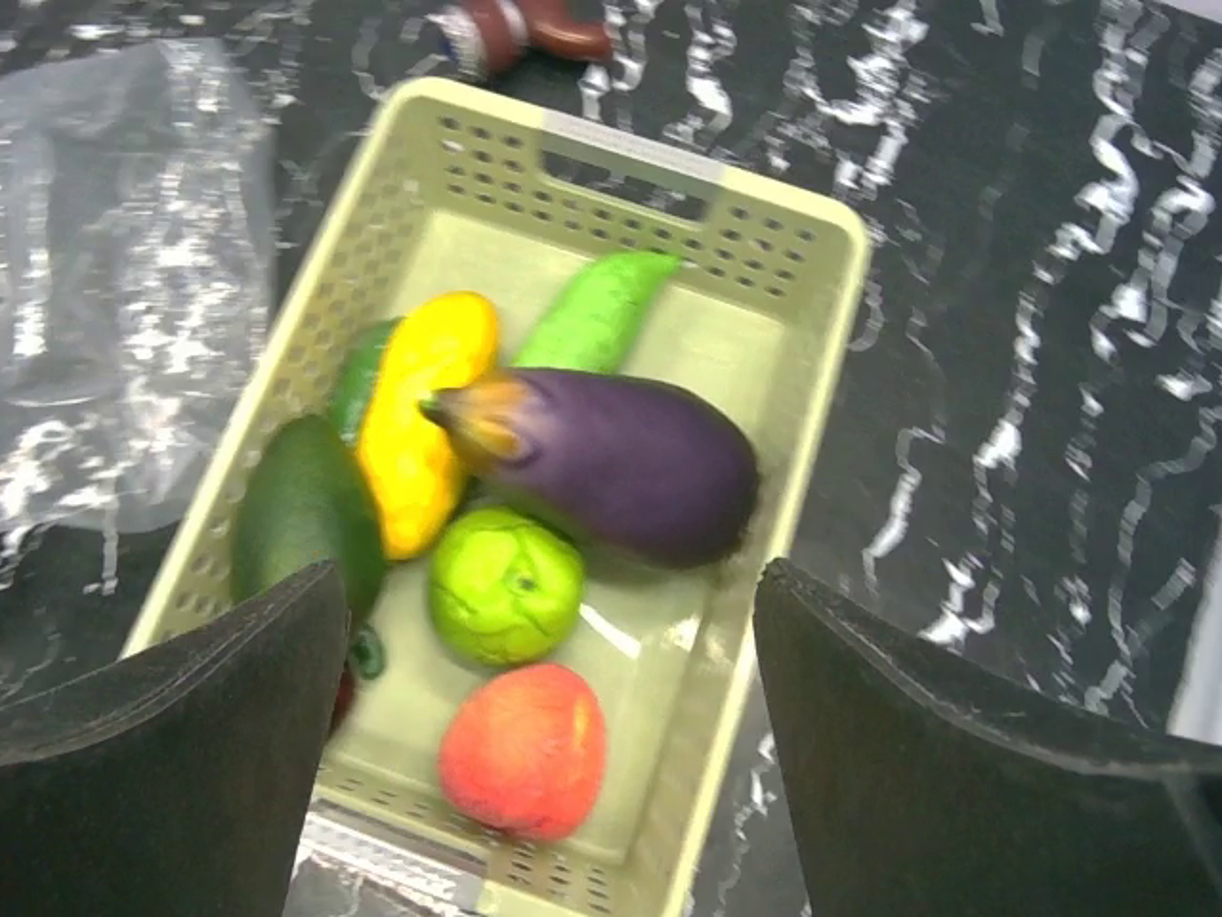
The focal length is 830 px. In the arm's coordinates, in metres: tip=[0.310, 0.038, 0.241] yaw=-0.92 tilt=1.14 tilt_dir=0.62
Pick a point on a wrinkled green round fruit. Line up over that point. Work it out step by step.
Wrinkled green round fruit: pixel (505, 572)
Spot straight below the gripper: (519, 639)
Offset right in the image: about -0.006 m
Offset up in the image: about 0.026 m
Image right, in the arm's axes = (cos(yaw), sin(yaw)) = (cos(-0.92), sin(-0.92)) = (0.606, -0.796)
Image up, in the arm's axes = (-sin(yaw), cos(yaw)) = (0.796, 0.606)
Move = offset right * image right + offset up * image up = -0.006 * (0.606, -0.796) + 0.026 * (0.796, 0.606) = (0.017, 0.021) m
Goal = tip + move = (0.310, 0.038) + (0.017, 0.021) = (0.327, 0.059) m
Length of the move = sqrt(0.017^2 + 0.021^2) = 0.027 m
Already lined up (within 0.02 m)? 0.027 >= 0.02, so no
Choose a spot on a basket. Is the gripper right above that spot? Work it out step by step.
Basket: pixel (459, 214)
Spot straight below the gripper: (519, 639)
Offset right in the image: about -0.030 m
Offset up in the image: about 0.202 m
Image right, in the arm's axes = (cos(yaw), sin(yaw)) = (cos(-0.92), sin(-0.92)) = (0.606, -0.796)
Image up, in the arm's axes = (-sin(yaw), cos(yaw)) = (0.796, 0.606)
Move = offset right * image right + offset up * image up = -0.030 * (0.606, -0.796) + 0.202 * (0.796, 0.606) = (0.143, 0.146) m
Goal = tip + move = (0.310, 0.038) + (0.143, 0.146) = (0.453, 0.184) m
Length of the move = sqrt(0.143^2 + 0.146^2) = 0.204 m
Lined up (within 0.02 m)? 0.204 >= 0.02, so no
